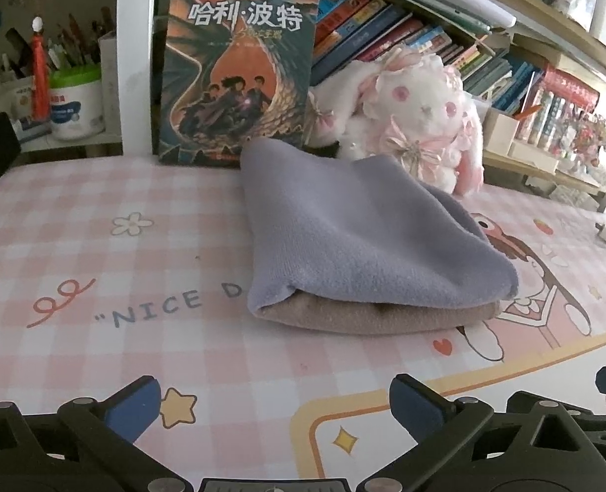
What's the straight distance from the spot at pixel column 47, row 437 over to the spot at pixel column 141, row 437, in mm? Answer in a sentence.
The spot at pixel column 47, row 437 and the spot at pixel column 141, row 437 are 114 millimetres apart.
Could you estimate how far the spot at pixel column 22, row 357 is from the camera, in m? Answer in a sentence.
The spot at pixel column 22, row 357 has a depth from the camera of 0.181 metres.
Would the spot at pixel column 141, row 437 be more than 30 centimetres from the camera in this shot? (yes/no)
No
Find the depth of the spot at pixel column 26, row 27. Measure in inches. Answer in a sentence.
The camera sees the spot at pixel column 26, row 27 at a depth of 17.7 inches.
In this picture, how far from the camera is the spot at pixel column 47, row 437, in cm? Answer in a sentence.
From the lens, the spot at pixel column 47, row 437 is about 6.6 centimetres away.
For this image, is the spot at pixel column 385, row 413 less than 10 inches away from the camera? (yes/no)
Yes
